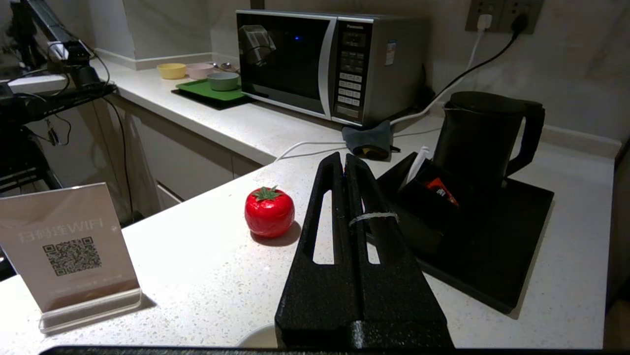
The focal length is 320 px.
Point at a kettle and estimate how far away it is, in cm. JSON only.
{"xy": [484, 115], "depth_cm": 49.7}
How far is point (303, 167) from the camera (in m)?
0.702
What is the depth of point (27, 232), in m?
0.316
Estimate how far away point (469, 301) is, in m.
0.410
